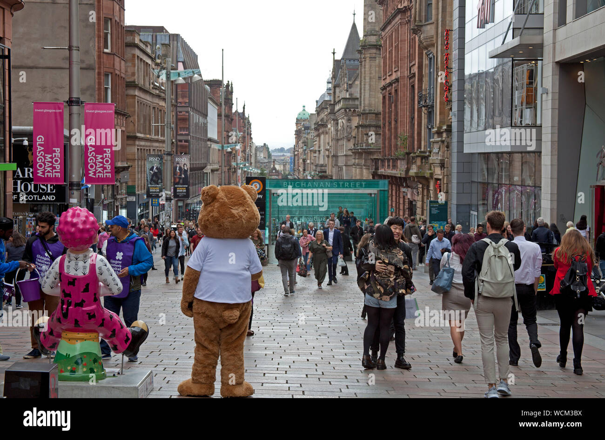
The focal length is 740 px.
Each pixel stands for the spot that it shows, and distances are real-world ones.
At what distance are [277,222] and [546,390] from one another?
2010 centimetres

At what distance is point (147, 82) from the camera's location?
56.8 m

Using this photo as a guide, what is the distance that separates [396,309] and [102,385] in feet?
13.0

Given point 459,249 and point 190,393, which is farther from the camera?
point 459,249

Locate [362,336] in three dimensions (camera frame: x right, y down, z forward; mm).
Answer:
(955, 1840, 11703)

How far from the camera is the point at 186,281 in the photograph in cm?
714

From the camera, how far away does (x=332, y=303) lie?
1574 centimetres

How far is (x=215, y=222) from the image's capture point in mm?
7078

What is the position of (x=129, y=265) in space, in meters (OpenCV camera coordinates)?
(-2.14, 0.56, 9.13)

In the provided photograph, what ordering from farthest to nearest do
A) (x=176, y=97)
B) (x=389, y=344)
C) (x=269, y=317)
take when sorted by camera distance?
(x=176, y=97)
(x=269, y=317)
(x=389, y=344)

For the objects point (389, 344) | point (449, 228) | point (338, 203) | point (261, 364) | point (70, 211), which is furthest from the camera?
point (338, 203)

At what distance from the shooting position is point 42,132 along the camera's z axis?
16.2 metres

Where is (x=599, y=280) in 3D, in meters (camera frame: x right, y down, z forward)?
(4.86, 0.99, 12.10)

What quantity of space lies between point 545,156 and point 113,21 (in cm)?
2992

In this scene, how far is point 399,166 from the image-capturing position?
5081 cm

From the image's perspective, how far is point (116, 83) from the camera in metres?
44.2

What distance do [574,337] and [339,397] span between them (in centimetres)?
329

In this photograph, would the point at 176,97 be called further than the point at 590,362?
Yes

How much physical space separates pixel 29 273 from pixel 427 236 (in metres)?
13.5

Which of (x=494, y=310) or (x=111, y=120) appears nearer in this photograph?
(x=494, y=310)

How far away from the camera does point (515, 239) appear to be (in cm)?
988

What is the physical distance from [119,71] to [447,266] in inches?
1514

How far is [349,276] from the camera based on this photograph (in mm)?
21984
